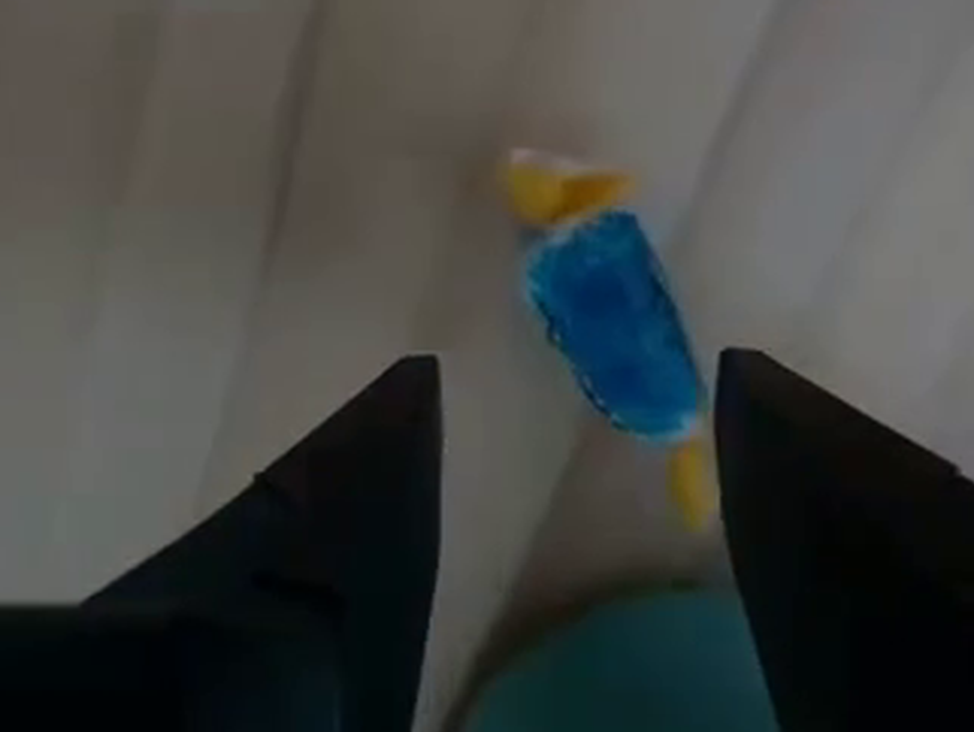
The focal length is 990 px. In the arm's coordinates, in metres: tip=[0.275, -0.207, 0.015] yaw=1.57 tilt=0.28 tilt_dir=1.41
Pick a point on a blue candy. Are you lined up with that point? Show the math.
Blue candy: pixel (606, 316)
Going straight down, the gripper lands at: (491, 292)
Error right in the image ≈ 0.012 m
Error up in the image ≈ 0.000 m
Image right, in the arm's axes = (cos(yaw), sin(yaw)) = (cos(1.57), sin(1.57)) = (0.001, 1.000)
Image up, in the arm's axes = (-sin(yaw), cos(yaw)) = (-1.000, 0.001)
Move = error right × image right + error up × image up = 0.012 × (0.001, 1.000) + 0.000 × (-1.000, 0.001) = (0.000, 0.012) m
Goal = tip + move = (0.275, -0.207) + (0.000, 0.012) = (0.275, -0.195) m
Distance to move = √(0.000² + 0.012²) = 0.012 m
Lined up (within 0.02 m)? 0.012 < 0.02, so yes
